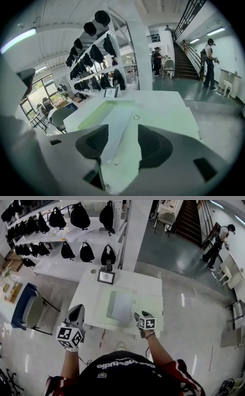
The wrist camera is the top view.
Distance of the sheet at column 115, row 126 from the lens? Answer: about 25 cm
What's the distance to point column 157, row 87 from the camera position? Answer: about 163 cm
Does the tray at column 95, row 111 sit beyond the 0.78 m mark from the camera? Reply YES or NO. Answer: NO
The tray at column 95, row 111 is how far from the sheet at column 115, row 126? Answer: about 15 cm
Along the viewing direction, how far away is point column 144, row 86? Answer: about 103 cm
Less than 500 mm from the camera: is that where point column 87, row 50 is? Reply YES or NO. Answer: NO
